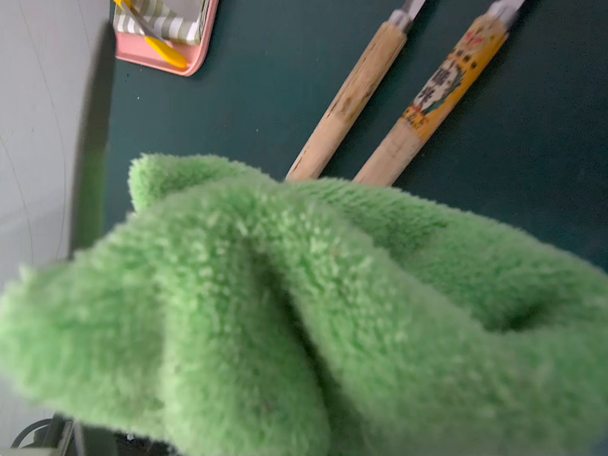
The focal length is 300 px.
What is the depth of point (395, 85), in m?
0.221
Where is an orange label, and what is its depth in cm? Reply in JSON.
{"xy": [480, 44], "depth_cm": 17.3}
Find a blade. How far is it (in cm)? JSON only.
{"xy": [412, 9], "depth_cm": 20.9}
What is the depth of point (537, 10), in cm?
17.0
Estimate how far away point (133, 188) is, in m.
0.075
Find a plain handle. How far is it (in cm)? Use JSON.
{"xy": [382, 49], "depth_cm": 21.0}
